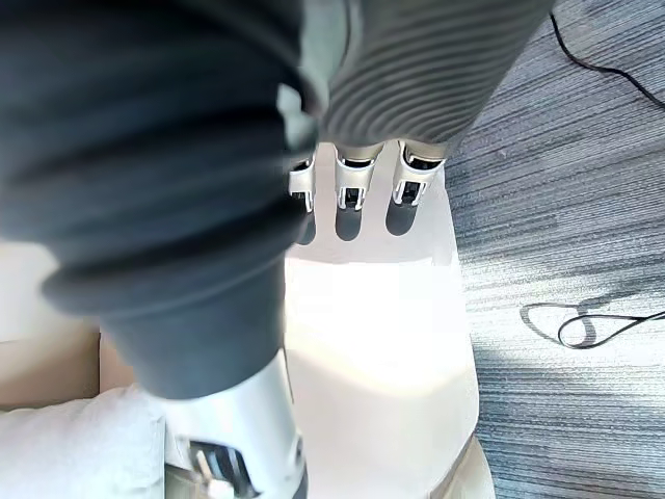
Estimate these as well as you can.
Q1. Which is the closer of the two, the spot at pixel (445, 86) or the spot at pixel (590, 419)?
A1. The spot at pixel (445, 86) sits closer.

Q2. In this picture, how far from the camera is the spot at pixel (59, 456), in cm? A rough figure will do.
A2. Roughly 33 cm.

Q3. Please verify whether the lens is less than 5 cm from the spot at pixel (429, 127). Yes or no?
A3. no

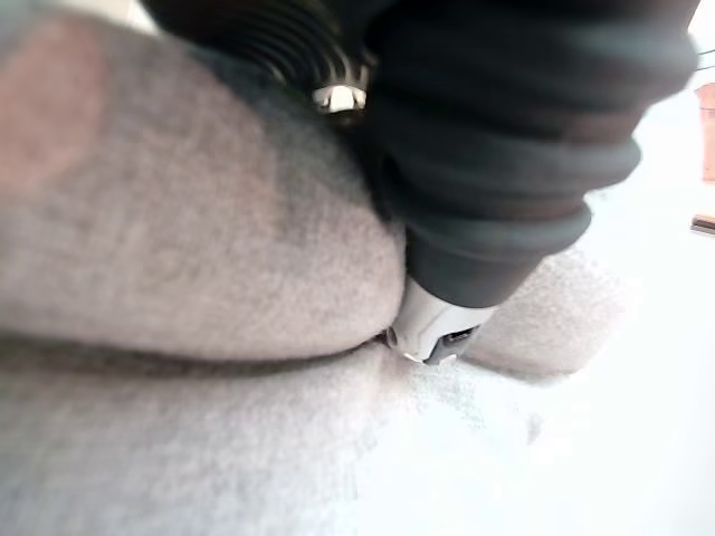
Q4. In this picture, how far from the camera is the spot at pixel (303, 294), in cm? A rough figure will do.
A4. Roughly 7 cm.

Q5. Please verify whether the lens is less than 17 cm from the spot at pixel (365, 266). Yes or no?
A5. yes

